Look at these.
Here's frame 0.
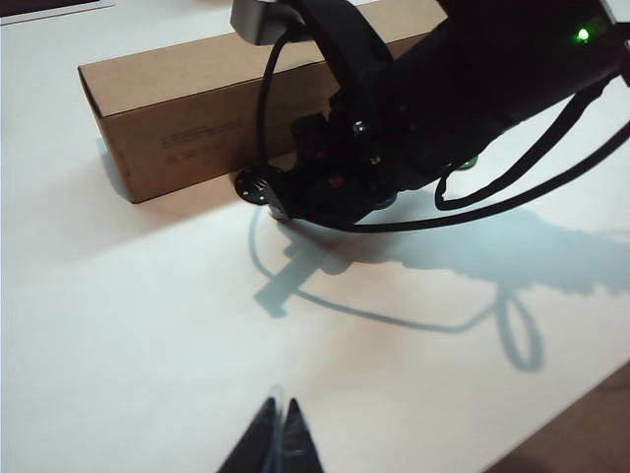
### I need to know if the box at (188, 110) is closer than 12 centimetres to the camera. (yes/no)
No.

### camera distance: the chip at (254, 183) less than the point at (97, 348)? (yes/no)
No.

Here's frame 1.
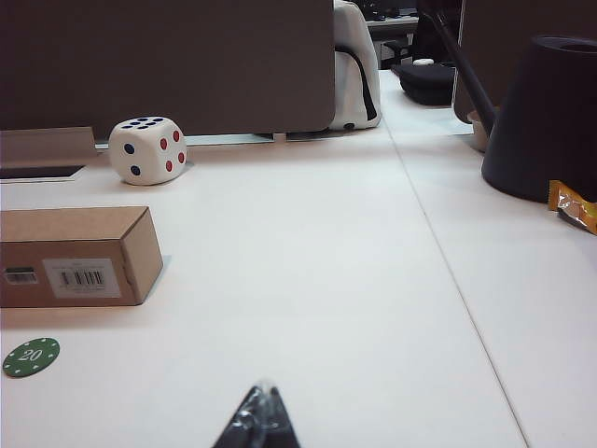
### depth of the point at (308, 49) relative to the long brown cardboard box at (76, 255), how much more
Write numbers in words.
Thirty-three centimetres.

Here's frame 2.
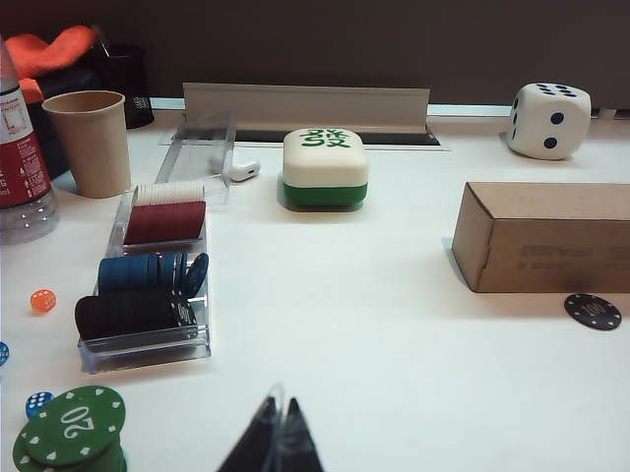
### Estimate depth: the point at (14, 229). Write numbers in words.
Thirty-nine centimetres.

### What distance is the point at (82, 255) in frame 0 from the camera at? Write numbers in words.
Twenty-seven centimetres.

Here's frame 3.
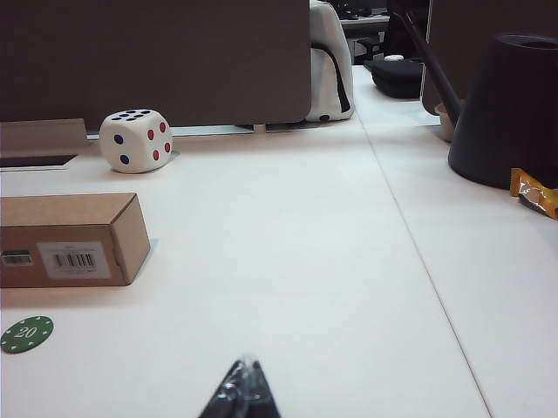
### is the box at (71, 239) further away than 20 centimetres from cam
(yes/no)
Yes.

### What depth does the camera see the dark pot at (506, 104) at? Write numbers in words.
Forty-eight centimetres.

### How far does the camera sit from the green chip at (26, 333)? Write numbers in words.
Thirty-two centimetres.

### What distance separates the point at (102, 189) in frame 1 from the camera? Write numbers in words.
Sixty-two centimetres.

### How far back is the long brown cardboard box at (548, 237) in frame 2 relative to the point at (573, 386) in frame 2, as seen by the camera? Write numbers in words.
Five centimetres.

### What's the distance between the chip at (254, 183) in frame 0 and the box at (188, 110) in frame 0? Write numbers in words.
Seven centimetres.

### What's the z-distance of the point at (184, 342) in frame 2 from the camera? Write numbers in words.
Twenty-eight centimetres.

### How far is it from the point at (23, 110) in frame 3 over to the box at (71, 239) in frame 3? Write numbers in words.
Fifty-five centimetres.

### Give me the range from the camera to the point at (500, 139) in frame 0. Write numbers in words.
Thirty-seven centimetres.

